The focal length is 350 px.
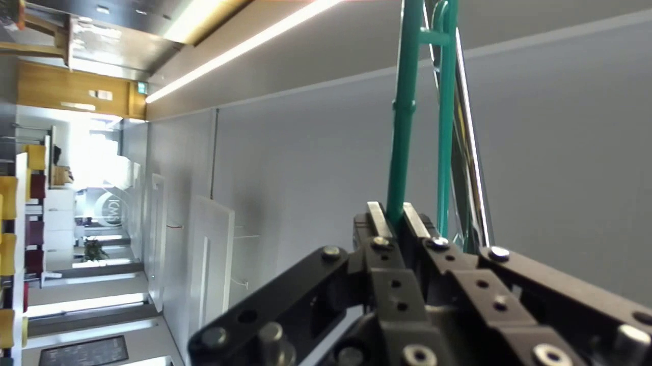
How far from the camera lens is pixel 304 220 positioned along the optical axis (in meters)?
2.80

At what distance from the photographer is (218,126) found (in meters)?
4.49

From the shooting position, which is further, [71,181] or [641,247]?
[71,181]

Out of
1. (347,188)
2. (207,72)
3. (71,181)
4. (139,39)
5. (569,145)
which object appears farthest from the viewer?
(71,181)

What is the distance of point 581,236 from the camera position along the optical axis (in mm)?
1264

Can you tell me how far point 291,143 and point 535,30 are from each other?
197.7cm

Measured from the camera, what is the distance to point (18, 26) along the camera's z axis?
3.89 m

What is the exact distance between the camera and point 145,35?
5.64m

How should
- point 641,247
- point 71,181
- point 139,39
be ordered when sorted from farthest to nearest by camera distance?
point 71,181
point 139,39
point 641,247

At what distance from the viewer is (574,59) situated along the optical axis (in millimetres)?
1296

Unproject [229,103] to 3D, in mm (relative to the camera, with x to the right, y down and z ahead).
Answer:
(-1071, -931, 4089)

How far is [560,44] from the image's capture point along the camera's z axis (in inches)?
52.44

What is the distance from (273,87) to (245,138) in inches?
31.23

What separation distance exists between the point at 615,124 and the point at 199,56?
496.2 cm

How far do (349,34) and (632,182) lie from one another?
177.2 centimetres

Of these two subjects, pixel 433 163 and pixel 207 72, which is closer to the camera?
pixel 433 163

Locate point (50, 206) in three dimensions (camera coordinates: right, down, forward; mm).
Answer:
(-5184, 463, 6696)

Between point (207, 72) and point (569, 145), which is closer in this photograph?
point (569, 145)

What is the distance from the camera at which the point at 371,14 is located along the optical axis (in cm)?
219.3

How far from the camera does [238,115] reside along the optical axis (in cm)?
400.0

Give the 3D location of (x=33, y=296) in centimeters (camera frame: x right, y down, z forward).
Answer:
(-534.0, 212.0, 649.7)

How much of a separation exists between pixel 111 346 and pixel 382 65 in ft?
21.33

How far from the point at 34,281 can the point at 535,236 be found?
328.79 inches
